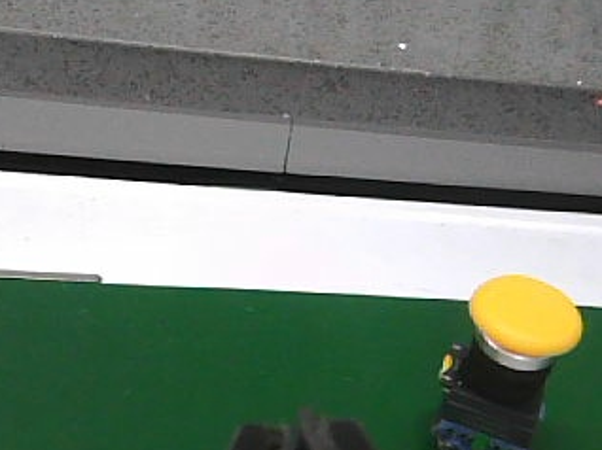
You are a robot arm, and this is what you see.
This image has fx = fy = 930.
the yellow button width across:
1.6 inches
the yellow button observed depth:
12.9 inches
